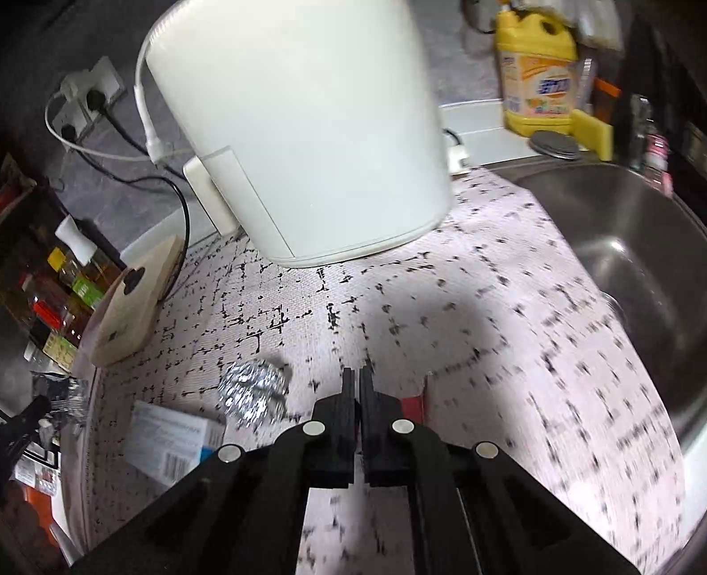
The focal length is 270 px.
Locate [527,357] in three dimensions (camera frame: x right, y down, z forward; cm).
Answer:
(10.8, 4.2, 14.1)

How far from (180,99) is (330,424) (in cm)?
20.3

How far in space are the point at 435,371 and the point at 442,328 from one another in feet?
0.103

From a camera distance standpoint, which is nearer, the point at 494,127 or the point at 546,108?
the point at 546,108

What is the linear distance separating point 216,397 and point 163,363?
0.108 m

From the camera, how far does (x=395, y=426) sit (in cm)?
7.4

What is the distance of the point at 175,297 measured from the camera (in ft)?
1.027

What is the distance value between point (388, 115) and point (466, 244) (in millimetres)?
118

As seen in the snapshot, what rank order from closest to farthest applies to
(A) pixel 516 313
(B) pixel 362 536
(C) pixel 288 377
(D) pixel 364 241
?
(B) pixel 362 536 → (A) pixel 516 313 → (C) pixel 288 377 → (D) pixel 364 241

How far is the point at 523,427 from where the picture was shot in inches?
4.64

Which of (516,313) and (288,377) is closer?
(516,313)

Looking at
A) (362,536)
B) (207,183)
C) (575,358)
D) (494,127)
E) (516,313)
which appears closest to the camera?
(362,536)

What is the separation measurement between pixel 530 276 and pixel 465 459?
0.157m

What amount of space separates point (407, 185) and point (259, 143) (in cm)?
10.5

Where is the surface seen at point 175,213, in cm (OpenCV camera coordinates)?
(-31.1, -13.4, 39.4)

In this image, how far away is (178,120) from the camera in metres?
0.140

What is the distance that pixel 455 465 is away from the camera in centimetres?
6.2

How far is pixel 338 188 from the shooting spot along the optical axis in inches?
7.00

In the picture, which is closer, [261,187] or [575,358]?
[575,358]

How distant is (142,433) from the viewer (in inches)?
6.04

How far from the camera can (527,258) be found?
0.590ft

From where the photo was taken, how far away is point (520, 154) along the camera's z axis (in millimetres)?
288

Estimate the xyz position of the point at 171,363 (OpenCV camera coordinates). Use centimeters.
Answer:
(-19.4, 7.8, 23.6)
